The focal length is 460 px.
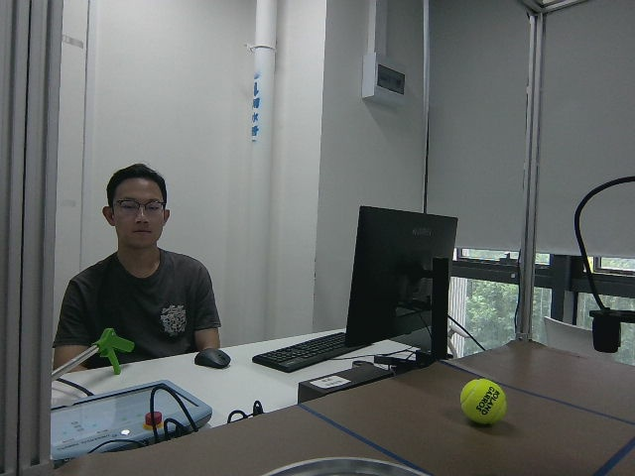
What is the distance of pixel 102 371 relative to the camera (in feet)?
3.87

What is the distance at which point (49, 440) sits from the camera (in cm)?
50.6

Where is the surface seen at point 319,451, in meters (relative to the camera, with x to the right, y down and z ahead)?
(0.003, 0.280, 0.608)

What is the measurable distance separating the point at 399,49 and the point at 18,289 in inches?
108.84

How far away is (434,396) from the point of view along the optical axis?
82.4 centimetres

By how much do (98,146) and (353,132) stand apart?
4.367ft

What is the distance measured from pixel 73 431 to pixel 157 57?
7.168 ft

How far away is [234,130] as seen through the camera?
9.166 feet

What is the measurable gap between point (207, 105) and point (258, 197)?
0.62 m

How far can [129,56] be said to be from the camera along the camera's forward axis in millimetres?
2390

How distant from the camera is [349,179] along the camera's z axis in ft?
8.40

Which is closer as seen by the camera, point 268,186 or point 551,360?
point 551,360

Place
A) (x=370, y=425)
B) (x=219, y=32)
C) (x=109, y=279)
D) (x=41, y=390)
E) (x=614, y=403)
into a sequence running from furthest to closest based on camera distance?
(x=219, y=32), (x=109, y=279), (x=614, y=403), (x=370, y=425), (x=41, y=390)

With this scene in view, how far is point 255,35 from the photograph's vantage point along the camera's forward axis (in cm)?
264.9

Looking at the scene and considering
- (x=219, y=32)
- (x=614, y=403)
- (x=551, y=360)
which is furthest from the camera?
(x=219, y=32)

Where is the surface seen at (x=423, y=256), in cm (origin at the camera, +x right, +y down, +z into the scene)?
(27.8, 4.3, 121.3)

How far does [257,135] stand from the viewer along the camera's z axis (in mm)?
2592

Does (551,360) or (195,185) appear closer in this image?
(551,360)

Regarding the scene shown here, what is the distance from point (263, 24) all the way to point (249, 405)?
7.370ft

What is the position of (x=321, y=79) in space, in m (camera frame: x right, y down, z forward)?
(0.023, -0.835, 2.401)

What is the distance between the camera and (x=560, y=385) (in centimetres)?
90.7

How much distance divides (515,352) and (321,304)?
139.3 cm

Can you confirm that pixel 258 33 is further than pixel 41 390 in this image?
Yes
